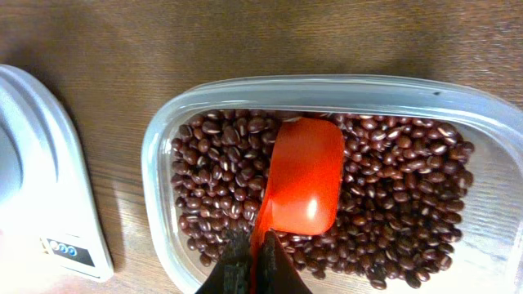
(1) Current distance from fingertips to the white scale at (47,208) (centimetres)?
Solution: The distance from the fingertips to the white scale at (47,208) is 26.1 centimetres.
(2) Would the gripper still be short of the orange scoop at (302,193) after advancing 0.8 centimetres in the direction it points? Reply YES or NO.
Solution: YES
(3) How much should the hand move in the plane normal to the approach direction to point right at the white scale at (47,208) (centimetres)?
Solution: To line the gripper up with the white scale at (47,208) in its own frame, it should move 20.6 centimetres to the left and 8.9 centimetres down.
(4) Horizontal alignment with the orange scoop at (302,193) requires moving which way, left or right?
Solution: Relative to the end effector, the orange scoop at (302,193) falls on the right.
